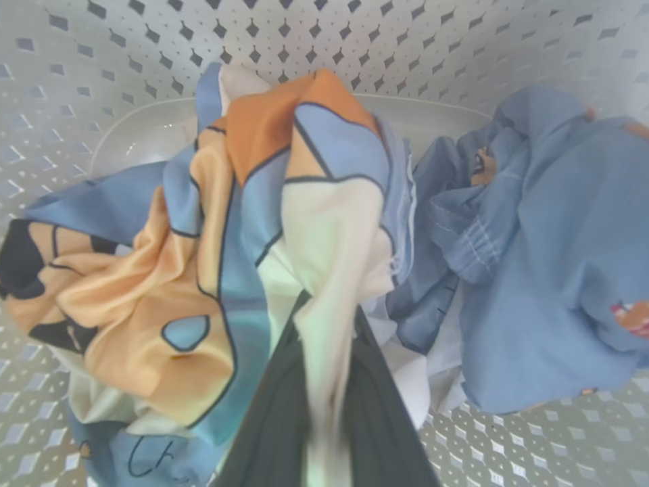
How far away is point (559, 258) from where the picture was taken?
0.091m

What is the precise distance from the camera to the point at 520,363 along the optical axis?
0.101 m

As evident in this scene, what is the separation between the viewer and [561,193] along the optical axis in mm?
96

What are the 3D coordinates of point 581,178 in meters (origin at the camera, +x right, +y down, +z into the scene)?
(0.076, -0.019, 0.095)

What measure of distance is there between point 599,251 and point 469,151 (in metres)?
0.083

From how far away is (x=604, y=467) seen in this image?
0.142m

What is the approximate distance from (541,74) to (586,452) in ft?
0.565

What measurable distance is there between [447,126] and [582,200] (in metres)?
0.088

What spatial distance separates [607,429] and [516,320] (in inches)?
4.32

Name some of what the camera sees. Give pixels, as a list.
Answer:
- clothes (324, 236)

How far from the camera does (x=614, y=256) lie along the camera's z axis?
83mm

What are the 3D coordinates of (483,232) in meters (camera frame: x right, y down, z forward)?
(0.052, -0.004, 0.108)

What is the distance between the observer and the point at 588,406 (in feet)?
0.516

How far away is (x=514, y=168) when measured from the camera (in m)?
0.114

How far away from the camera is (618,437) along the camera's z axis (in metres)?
0.142
